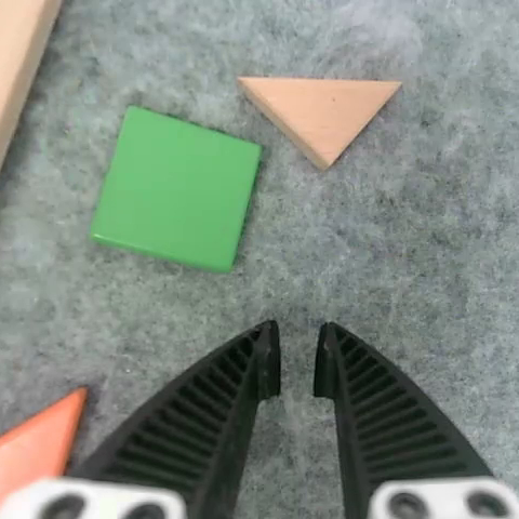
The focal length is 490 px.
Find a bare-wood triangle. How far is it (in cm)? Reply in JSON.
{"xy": [320, 108], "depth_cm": 13.3}
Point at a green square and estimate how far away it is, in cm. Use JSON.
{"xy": [175, 189], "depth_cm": 12.0}
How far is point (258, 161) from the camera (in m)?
0.128
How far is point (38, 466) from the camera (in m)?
0.110
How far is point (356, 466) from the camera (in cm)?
8.2
